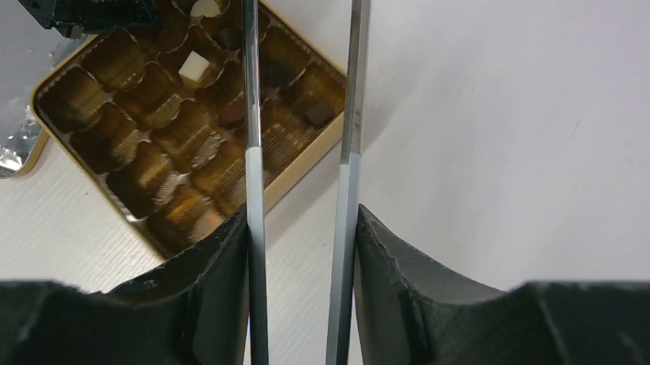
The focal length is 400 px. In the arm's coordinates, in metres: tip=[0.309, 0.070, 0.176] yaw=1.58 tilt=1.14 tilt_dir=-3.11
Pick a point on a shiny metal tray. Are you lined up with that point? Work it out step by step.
Shiny metal tray: at (147, 128)
Where the gripper would land if lowered straight down: (312, 240)
Gap right in the image ~ -0.127 m
Gap up in the image ~ 0.083 m
Image right, in the arm's axes = (cos(yaw), sin(yaw)) = (cos(1.58), sin(1.58)) = (-0.009, 1.000)
Image up, in the arm's axes = (-sin(yaw), cos(yaw)) = (-1.000, -0.009)
Move = gap right * image right + gap up * image up = -0.127 * (-0.009, 1.000) + 0.083 * (-1.000, -0.009) = (-0.082, -0.128) m
New position = tip + move = (0.309, 0.070) + (-0.082, -0.128) = (0.227, -0.058) m
Distance to move = sqrt((-0.082)**2 + (-0.128)**2) = 0.152 m
Lined up (within 0.02 m)? 0.152 >= 0.02, so no
